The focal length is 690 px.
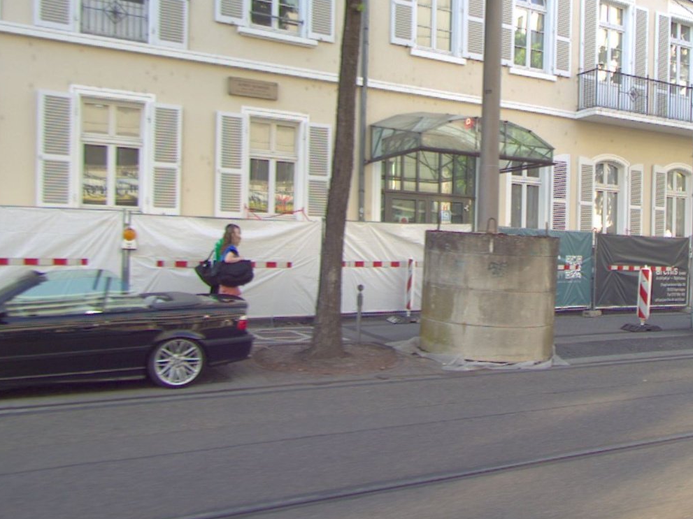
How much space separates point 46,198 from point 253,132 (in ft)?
12.7

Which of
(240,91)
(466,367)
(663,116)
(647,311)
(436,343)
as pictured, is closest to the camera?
(466,367)

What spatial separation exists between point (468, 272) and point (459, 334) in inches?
35.6

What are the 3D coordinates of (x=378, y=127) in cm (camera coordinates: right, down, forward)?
(72, -273, 1478)

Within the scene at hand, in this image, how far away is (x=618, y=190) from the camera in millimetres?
17708

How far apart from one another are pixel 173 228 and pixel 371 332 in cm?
383

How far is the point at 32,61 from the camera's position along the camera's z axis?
40.4 ft

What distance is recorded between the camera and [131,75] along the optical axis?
12930 millimetres

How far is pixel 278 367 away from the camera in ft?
30.3

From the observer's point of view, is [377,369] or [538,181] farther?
[538,181]

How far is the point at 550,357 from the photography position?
10114 millimetres

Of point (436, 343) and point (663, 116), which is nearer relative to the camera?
point (436, 343)

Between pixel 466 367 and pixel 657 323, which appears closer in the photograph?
pixel 466 367

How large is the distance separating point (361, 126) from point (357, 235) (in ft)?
7.84

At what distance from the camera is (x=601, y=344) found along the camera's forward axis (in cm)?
1142

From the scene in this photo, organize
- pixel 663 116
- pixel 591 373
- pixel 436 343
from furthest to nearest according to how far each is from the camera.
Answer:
pixel 663 116 → pixel 436 343 → pixel 591 373

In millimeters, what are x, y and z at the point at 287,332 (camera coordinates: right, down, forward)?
(-948, 1164, 11705)

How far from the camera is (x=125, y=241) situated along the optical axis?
39.1 feet

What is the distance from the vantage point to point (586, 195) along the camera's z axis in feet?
56.1

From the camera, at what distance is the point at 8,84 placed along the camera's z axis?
1220cm

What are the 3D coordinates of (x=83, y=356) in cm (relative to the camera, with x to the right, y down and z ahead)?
(-279, 101, 786)

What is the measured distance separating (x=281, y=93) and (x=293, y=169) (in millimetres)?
1455

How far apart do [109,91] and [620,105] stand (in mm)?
12528
